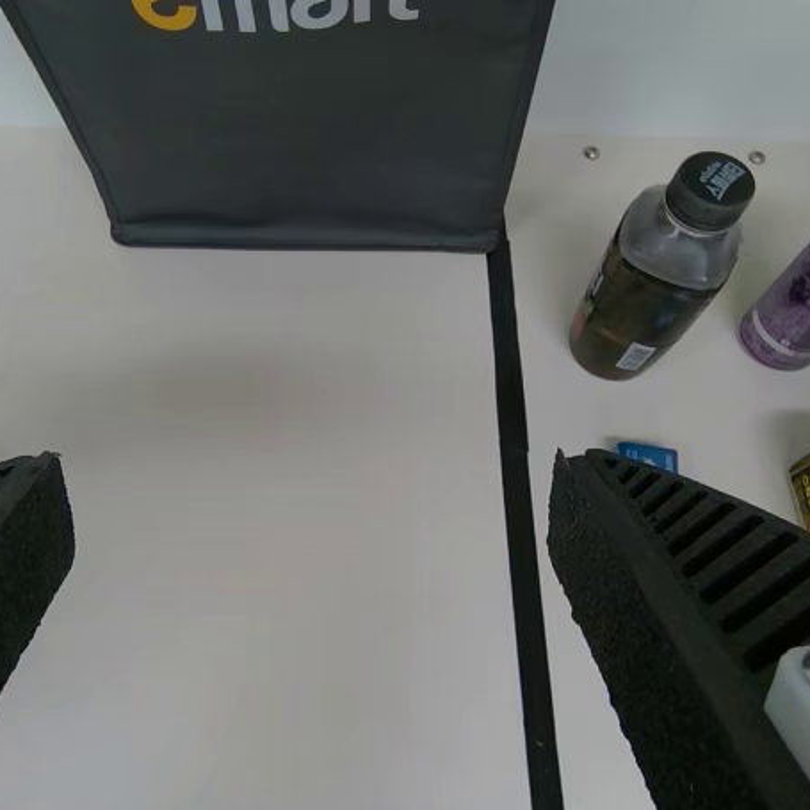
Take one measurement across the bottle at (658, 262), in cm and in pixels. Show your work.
Real size ≈ 6.5 cm
Edges: (613, 240), (717, 292)
Size in the image = √((717 − 613)² + (292 − 240)²) = 116 px
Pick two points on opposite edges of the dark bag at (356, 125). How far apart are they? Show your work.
Real size ≈ 28.9 cm
Edges: (68, 125), (522, 125)
Size in the image = 522 − 68 = 454 px
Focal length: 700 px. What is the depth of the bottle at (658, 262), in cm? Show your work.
Distance from the camera = focal length × real size ÷ size in the image = 700 × 6.5 ÷ 116 = 39.2 cm
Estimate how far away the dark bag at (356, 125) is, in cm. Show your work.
Distance from the camera = focal length × real size ÷ size in the image = 700 × 28.9 ÷ 454 = 44.6 cm
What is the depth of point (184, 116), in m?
0.435
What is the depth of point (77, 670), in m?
0.410
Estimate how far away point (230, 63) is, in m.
0.400
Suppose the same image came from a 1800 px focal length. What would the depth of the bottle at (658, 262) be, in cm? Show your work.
Distance from the camera = focal length × real size ÷ size in the image = 1800 × 6.5 ÷ 116 = 100.9 cm
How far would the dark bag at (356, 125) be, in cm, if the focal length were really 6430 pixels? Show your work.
Distance from the camera = focal length × real size ÷ size in the image = 6430 × 28.9 ÷ 454 = 409.3 cm
